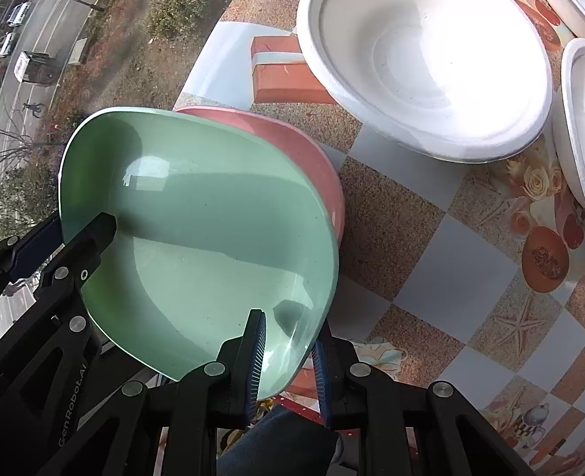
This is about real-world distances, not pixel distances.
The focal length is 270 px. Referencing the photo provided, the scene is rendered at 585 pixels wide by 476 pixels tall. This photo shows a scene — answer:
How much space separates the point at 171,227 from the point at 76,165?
0.217 feet

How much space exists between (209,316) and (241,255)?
0.037 meters

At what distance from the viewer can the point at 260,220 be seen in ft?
0.364

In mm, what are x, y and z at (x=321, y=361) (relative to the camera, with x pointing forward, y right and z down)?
(81, 9, 40)

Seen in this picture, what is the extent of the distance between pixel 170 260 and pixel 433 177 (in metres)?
0.179

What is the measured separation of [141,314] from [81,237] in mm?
56

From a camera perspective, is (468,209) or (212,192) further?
(468,209)

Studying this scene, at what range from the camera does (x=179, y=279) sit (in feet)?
0.413

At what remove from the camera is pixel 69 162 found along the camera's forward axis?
0.102m

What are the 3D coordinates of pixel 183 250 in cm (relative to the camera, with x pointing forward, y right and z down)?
(12.2, -5.2, 0.6)

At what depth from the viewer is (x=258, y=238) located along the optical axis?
11.4 cm

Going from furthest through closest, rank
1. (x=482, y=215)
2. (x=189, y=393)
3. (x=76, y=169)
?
(x=482, y=215), (x=76, y=169), (x=189, y=393)

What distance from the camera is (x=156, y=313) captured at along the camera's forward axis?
0.433 feet

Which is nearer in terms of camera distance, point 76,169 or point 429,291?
point 76,169

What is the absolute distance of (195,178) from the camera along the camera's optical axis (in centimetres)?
11.2

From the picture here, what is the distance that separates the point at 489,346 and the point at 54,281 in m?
0.302

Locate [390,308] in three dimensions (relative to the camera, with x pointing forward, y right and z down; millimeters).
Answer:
(203, 79, 56)

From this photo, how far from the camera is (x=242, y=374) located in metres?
0.072

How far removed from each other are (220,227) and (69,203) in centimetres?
9.1

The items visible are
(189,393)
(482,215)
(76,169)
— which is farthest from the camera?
(482,215)

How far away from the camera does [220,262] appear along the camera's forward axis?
4.73 inches

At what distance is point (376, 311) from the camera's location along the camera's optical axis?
0.678 feet

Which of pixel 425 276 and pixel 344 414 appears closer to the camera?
pixel 344 414
